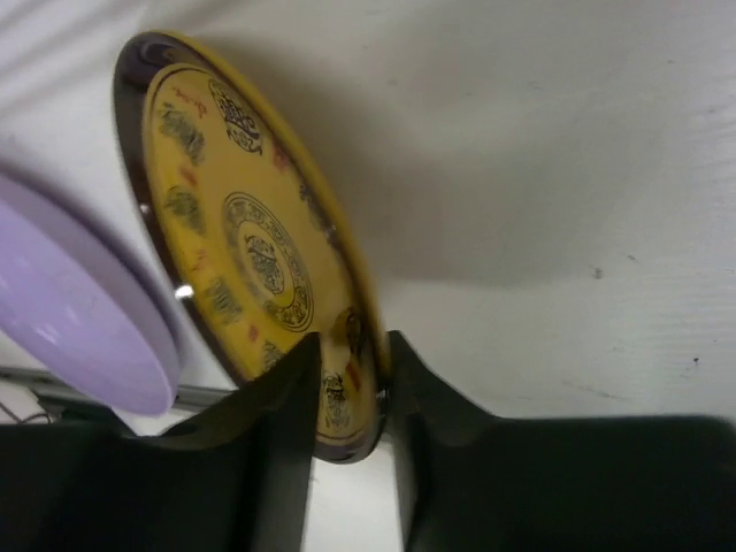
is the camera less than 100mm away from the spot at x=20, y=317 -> Nope
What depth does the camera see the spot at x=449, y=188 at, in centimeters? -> Roughly 13.3cm
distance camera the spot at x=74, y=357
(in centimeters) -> Roughly 33.4cm
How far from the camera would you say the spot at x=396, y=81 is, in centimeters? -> Roughly 11.9cm
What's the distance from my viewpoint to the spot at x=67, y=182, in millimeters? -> Roughly 216mm
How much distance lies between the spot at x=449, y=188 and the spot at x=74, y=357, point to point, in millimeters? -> Roughly 327mm
